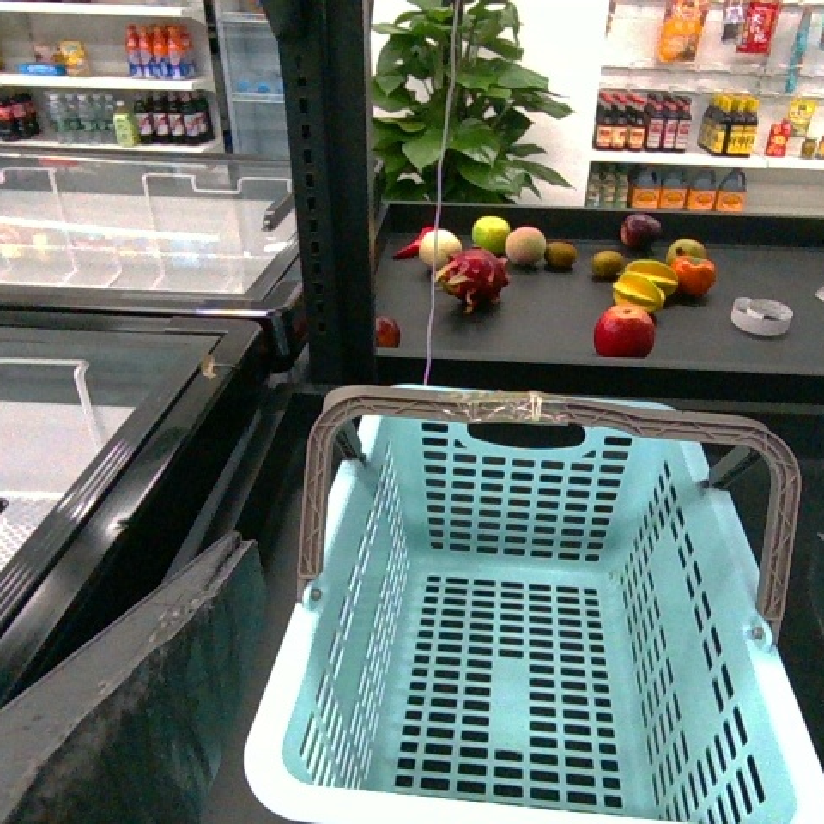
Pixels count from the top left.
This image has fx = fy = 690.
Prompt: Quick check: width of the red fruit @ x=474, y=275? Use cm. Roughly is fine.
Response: 11 centimetres

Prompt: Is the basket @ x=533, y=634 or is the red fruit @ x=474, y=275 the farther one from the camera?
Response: the red fruit

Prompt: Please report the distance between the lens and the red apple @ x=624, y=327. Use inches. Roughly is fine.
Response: 43 inches

